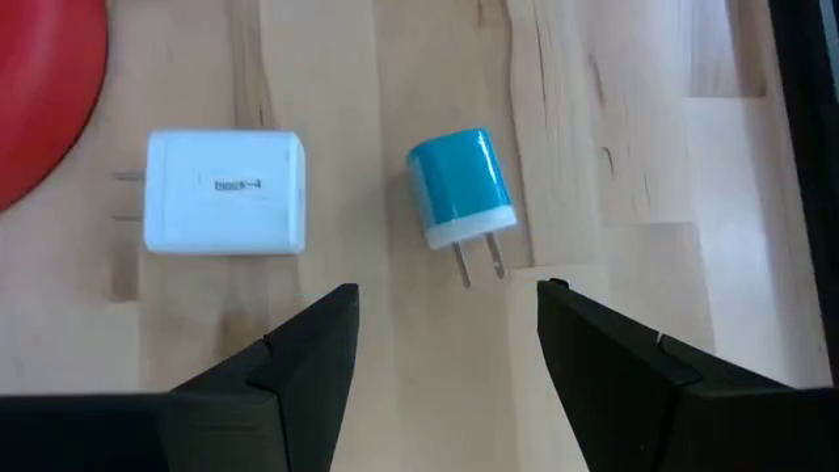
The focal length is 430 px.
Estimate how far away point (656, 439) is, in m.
0.06
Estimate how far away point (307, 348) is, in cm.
7.1
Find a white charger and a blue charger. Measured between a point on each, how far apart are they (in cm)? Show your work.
White charger: pixel (226, 175), depth ~ 13.2 cm
Blue charger: pixel (462, 196), depth ~ 13.9 cm
Offset in the image plane ~ 7.4 cm
Depth offset = 13.9 - 13.2 = 0.7 cm
Straight-line distance = sqrt(offset in the image plane**2 + depth offset**2) = sqrt(7.4**2 + 0.7**2) = 7.4 cm
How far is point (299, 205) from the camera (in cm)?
14.1
